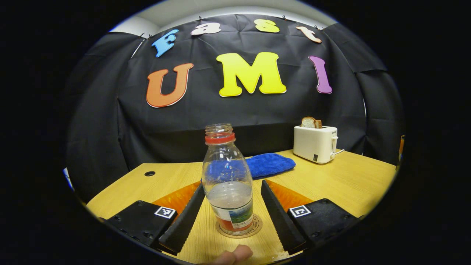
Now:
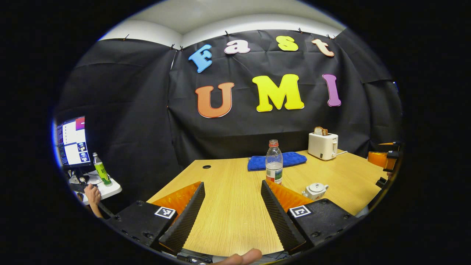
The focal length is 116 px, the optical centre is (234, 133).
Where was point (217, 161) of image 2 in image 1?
[166, 166]
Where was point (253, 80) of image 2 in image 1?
[217, 58]
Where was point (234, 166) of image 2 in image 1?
[185, 174]
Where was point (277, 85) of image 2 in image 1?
[249, 63]
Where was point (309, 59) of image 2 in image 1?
[292, 42]
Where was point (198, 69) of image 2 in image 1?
[158, 53]
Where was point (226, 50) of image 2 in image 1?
[192, 32]
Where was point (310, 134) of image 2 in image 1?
[297, 128]
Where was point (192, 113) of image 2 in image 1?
[140, 102]
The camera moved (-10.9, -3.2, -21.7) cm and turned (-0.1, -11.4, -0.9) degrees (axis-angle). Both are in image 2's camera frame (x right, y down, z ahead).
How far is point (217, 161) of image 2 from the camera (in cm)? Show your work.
In image 1: (166, 166)
Lens distortion: too large to triangulate
Depth by eye ≈ 72.0 cm
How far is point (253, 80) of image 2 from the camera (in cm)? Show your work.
In image 1: (217, 58)
Lens distortion: too large to triangulate
Depth by eye ≈ 70.1 cm
